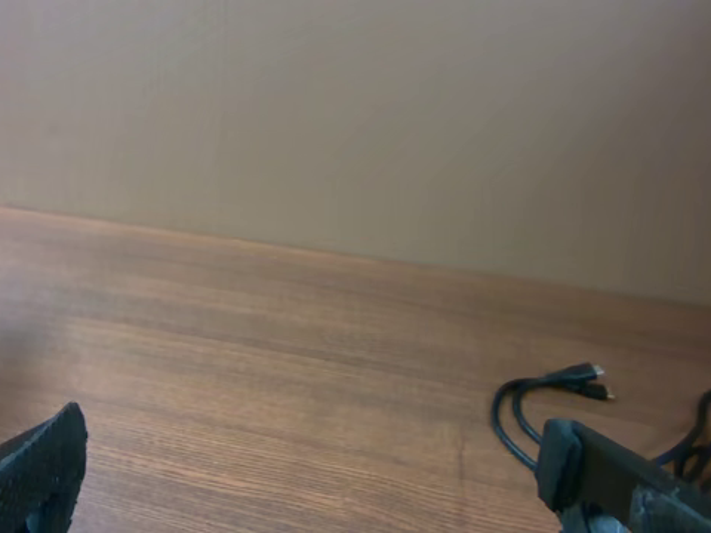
the spot at (83,42) vs the spot at (120,403), which is further away The spot at (83,42)
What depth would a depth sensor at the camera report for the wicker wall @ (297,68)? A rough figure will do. Wicker wall not visible
Would the spot at (596,505) be farther from the viewpoint than the plain wall @ (325,120)? Nope
